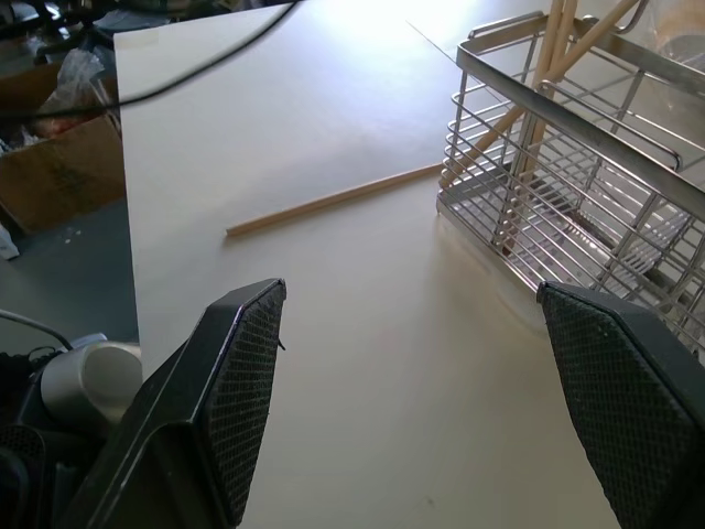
Query: How much farther into the scene does the spot at pixel (179, 214) lie than the spot at pixel (204, 377)? (in millimetres)
Result: ~310 millimetres
Query: Need to know if the spot at pixel (418, 326) is further from the camera than the spot at pixel (686, 196).
Result: Yes
Query: How far does the camera sit from the spot at pixel (575, 119)? (in millimetres)
Result: ~203 millimetres
Query: Give me the range from the camera to the spot at pixel (596, 360). (in millimetres)
Result: ~76 millimetres
Query: How far into the scene is the spot at pixel (257, 207), counting from the camera? (in millimetres)
Result: ~375 millimetres
Query: Estimate, in the real 3D scene, the distance from the spot at pixel (204, 377) to the spot at pixel (686, 196). (in millimetres)
Result: ~194 millimetres
Query: Please give distance of the spot at pixel (575, 119) from the spot at pixel (418, 326). (in millimetres)
Result: ~158 millimetres
